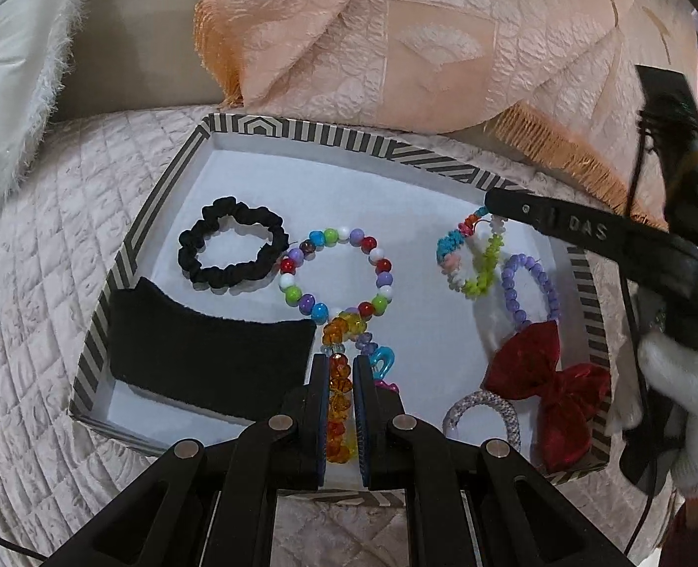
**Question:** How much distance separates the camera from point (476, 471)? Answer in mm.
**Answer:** 63 millimetres.

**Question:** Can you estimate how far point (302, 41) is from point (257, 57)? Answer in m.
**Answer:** 0.047 metres.

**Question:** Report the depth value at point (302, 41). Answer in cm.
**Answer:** 20.1 centimetres.

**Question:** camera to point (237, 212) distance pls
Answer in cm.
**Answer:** 17.9 centimetres.

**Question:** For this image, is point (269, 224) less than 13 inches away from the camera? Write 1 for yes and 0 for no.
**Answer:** 1

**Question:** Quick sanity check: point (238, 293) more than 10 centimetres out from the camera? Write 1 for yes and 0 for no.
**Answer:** 1

